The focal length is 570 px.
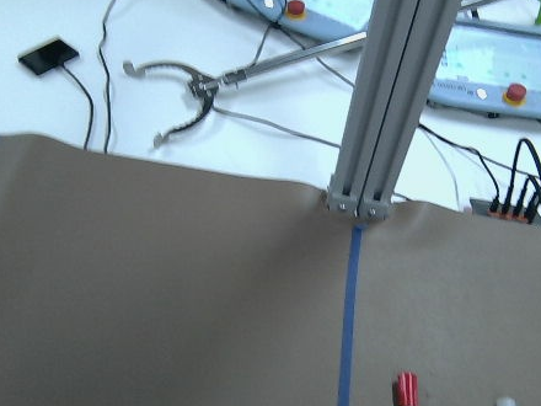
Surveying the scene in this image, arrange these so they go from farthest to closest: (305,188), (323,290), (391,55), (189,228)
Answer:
(305,188) → (189,228) → (323,290) → (391,55)

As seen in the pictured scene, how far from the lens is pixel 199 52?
36.74 inches

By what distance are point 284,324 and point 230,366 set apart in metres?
0.06

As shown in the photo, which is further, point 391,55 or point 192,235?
point 192,235

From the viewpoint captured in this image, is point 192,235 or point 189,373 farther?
point 192,235

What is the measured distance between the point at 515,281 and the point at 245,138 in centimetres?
42.3

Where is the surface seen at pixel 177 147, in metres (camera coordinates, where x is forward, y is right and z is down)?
(0.800, -0.127, -0.077)

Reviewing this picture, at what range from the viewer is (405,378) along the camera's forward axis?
18.79 inches

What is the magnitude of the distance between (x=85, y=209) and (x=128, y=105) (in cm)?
30.2

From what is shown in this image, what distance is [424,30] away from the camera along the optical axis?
0.43 m

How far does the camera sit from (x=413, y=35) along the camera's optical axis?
43.9cm

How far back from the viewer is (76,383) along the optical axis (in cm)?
46.9

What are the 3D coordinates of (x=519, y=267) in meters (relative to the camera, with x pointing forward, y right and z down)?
(0.574, 0.260, 0.067)

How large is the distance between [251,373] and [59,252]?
0.22 meters

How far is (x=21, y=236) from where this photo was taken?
0.56 meters

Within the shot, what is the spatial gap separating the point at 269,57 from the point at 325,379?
23.67 inches

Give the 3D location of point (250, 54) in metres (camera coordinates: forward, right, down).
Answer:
(0.938, -0.032, -0.239)

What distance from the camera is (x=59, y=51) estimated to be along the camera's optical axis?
2.926 feet

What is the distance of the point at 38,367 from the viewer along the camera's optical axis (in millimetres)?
476

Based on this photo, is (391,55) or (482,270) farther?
(482,270)

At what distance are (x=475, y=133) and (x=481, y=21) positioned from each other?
10.26 inches

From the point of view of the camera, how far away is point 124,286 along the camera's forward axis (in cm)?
53.1

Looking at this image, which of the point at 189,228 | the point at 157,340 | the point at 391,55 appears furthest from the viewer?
the point at 189,228
